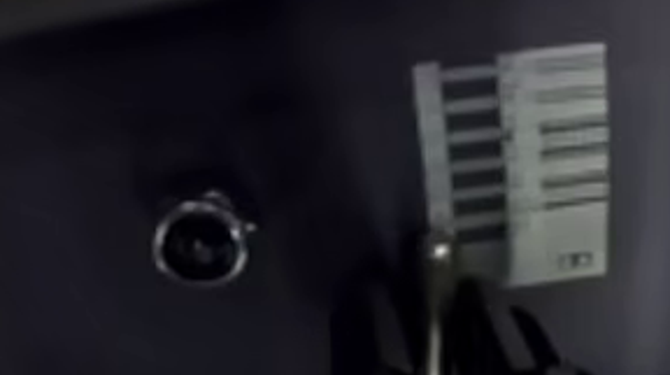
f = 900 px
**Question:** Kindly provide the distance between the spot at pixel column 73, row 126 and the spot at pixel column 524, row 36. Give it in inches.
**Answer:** 3.3 in

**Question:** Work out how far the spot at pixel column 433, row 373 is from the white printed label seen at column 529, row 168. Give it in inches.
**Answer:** 1.8 in

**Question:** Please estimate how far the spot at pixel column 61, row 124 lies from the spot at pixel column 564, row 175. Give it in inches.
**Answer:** 3.7 in

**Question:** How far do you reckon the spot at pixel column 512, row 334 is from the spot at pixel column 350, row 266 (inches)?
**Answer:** 1.5 in

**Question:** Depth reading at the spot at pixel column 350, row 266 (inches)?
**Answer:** 6.9 in

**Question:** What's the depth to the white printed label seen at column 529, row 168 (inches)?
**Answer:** 6.6 in

